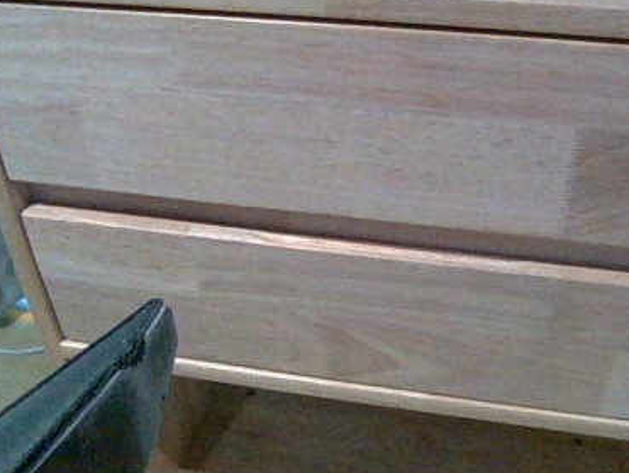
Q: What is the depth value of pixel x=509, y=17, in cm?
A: 34.0 centimeters
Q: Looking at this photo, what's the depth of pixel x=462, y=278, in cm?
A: 44.3 centimeters
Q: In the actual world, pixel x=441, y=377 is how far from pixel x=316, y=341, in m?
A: 0.097 meters
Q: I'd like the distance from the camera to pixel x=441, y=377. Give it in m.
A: 0.503 meters
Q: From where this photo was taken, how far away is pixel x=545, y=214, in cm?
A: 40.1 centimeters
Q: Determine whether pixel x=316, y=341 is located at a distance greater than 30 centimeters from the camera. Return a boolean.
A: true
